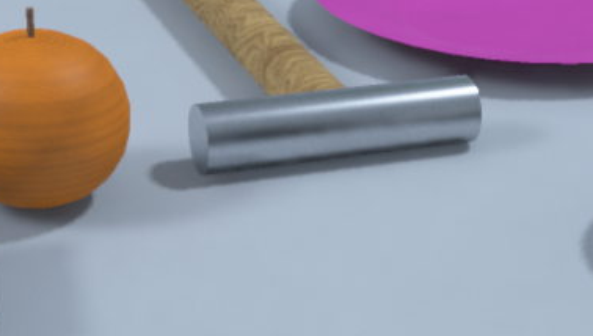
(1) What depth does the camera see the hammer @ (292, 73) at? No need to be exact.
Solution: The z-distance from the camera to the hammer @ (292, 73) is 66 centimeters.
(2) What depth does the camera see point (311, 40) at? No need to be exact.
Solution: The z-distance from the camera to point (311, 40) is 77 centimeters.
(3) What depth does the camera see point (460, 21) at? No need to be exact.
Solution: The z-distance from the camera to point (460, 21) is 79 centimeters.
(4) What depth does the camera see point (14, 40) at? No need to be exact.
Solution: The z-distance from the camera to point (14, 40) is 58 centimeters.
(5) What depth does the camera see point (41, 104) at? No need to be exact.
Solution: The z-distance from the camera to point (41, 104) is 57 centimeters.
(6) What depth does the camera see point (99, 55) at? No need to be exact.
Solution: The z-distance from the camera to point (99, 55) is 59 centimeters.
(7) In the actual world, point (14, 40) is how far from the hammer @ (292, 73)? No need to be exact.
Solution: In the real scene, point (14, 40) and the hammer @ (292, 73) are separated by 12 centimeters, point to point.
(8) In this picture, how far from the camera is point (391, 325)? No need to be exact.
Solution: The distance from the camera to point (391, 325) is 53 centimeters.
